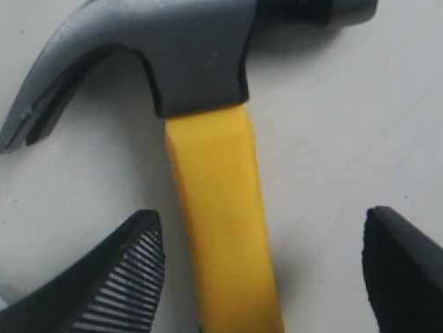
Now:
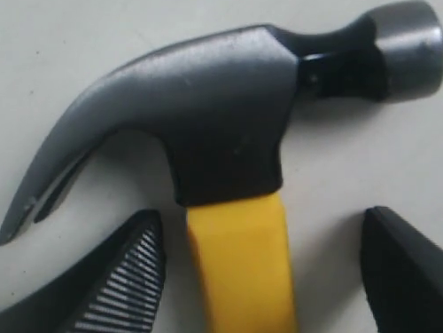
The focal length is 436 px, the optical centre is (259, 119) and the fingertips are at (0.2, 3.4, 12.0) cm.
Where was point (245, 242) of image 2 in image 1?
[217, 147]
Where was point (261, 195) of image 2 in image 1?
[230, 107]
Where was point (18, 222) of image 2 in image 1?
[14, 131]
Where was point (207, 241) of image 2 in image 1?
[184, 146]
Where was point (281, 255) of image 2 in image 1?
[249, 160]
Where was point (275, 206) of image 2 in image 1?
[242, 116]
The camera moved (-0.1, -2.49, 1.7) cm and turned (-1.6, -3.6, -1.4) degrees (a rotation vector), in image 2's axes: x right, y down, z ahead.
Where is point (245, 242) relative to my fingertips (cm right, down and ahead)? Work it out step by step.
Match in image 1: (217, 147)
Lens distortion: small
Corrected for the turn = (217, 147) rotated by (1.6, 3.6, 1.4) degrees = (244, 134)
Disparity in y = 134 - 242 = -108 px
Pixels from centre = 134 - 119 = 15 px
Depth = (focal length · move down - pixels from centre · move ahead) / disparity = (436 · (-2.49) - 15 · 1.7) / (-108) = (-1085.64 - 25.5) / (-108) = -1111.14 / (-108) = 10.3 cm
Right of the camera = (x - centre x) · depth / focal length = (245 - 259) · 10.3 / 436 = -0.3 cm
Down from the camera = (y - centre y) · depth / focal length = (242 - 119) · 10.3 / 436 = 2.9 cm
Offset = (right, down, depth) - fingertips = (-0.3, 2.9, 10.3) - (0.2, 3.4, 12.0) = (-0.5, -0.5, -1.7) cm
Would the fingertips close on that exact spot? yes
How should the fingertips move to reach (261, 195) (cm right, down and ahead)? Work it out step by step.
Match in image 1: (230, 107)
Lens distortion: small
Corrected for the turn = (230, 107) rotated by (1.6, 3.6, 1.4) degrees = (258, 94)
Disparity in y = 94 - 195 = -101 px
Pixels from centre = 94 - 119 = -25 px
Depth = (focal length · move down - pixels from centre · move ahead) / disparity = (436 · (-2.49) - (-25) · 1.7) / (-101) = (-1085.64 - (-42.5)) / (-101) = -1043.14 / (-101) = 10.3 cm
Right of the camera = (x - centre x) · depth / focal length = (261 - 259) · 10.3 / 436 = 0.0 cm
Down from the camera = (y - centre y) · depth / focal length = (195 - 119) · 10.3 / 436 = 1.8 cm
Offset = (right, down, depth) - fingertips = (0.0, 1.8, 10.3) - (0.2, 3.4, 12.0) = (-0.2, -1.6, -1.7) cm
Would the fingertips close on that exact spot? no
